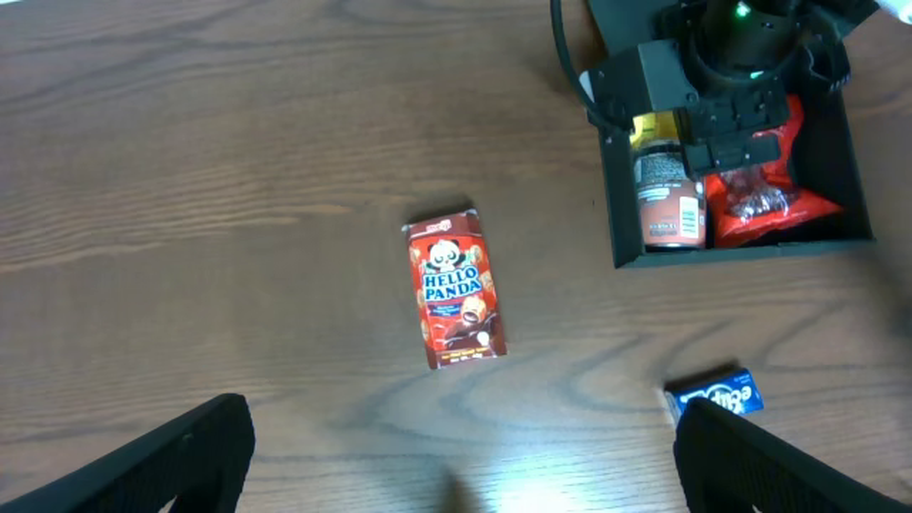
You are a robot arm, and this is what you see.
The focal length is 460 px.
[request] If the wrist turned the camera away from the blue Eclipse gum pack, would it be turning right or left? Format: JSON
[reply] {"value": "left"}
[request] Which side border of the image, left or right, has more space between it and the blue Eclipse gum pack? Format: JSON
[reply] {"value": "left"}
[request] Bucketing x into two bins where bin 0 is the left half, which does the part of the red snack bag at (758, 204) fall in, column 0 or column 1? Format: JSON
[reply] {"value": "column 1"}
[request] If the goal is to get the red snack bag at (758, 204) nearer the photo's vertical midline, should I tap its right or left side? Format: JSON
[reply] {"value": "right"}
